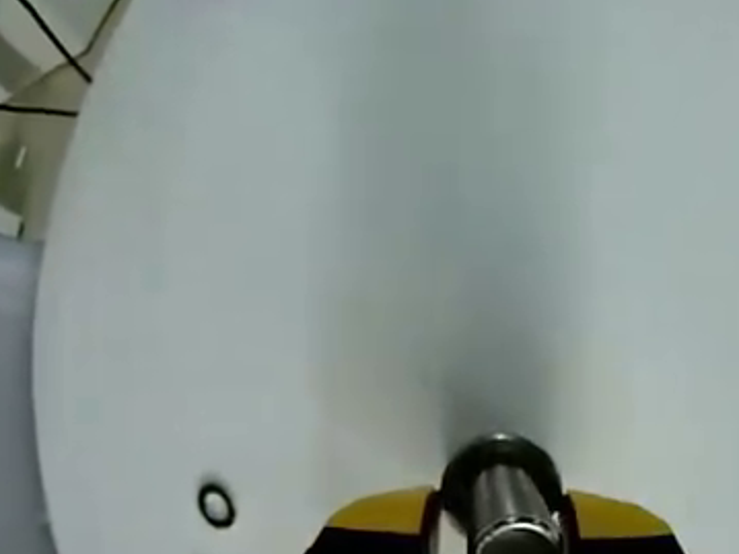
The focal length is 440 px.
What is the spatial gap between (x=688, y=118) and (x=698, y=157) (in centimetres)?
2.0

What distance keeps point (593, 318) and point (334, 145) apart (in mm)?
120

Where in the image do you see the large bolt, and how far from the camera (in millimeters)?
(511, 528), 68 millimeters

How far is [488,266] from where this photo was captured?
0.479 feet

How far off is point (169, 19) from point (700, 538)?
1.287 ft

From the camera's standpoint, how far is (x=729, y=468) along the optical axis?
4.17 inches

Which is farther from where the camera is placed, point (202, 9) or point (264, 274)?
point (202, 9)

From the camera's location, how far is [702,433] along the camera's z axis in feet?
0.369

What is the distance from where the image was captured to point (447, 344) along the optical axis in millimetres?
144

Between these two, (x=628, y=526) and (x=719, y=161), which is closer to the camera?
(x=628, y=526)

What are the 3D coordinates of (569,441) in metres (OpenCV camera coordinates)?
(0.064, 0.055, 0.126)

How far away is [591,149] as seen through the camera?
0.146 meters

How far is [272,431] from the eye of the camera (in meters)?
0.153

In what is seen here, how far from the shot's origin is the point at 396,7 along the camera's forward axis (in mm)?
185

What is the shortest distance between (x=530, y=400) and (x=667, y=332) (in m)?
0.056

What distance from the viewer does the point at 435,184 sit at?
0.158 m

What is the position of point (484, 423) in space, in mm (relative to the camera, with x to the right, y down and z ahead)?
(37, 48, 135)

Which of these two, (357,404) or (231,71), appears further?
(231,71)
